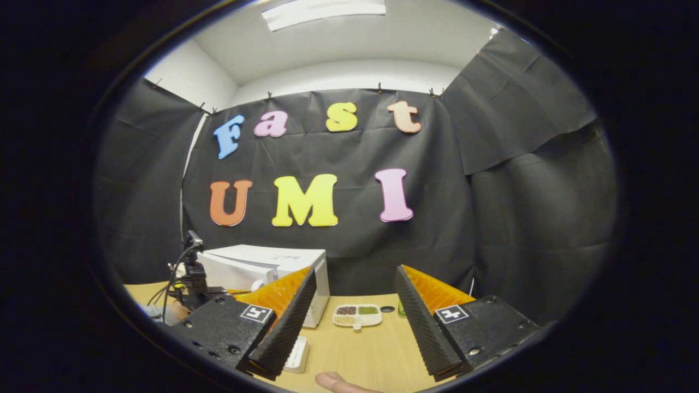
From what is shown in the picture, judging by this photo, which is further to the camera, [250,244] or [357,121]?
[357,121]

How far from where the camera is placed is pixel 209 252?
0.452m

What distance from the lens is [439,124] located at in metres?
0.877

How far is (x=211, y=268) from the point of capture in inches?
15.43

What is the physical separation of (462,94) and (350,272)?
129.4 centimetres

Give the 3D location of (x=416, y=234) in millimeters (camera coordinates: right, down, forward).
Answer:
(324, 193, 807)

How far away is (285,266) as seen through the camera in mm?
433

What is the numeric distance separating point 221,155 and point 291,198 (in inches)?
22.62

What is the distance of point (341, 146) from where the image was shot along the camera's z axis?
3.029 feet

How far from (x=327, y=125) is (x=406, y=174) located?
0.556 meters

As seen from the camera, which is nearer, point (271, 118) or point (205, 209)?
point (205, 209)

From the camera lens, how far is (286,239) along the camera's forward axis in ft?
2.760

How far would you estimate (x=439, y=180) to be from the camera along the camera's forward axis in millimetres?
832

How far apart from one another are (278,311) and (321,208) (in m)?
0.806

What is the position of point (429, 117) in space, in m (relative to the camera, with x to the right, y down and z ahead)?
(0.483, -0.577, 0.882)

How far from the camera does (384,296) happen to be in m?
0.652

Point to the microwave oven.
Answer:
[262, 268]

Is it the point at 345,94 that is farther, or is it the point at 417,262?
the point at 345,94
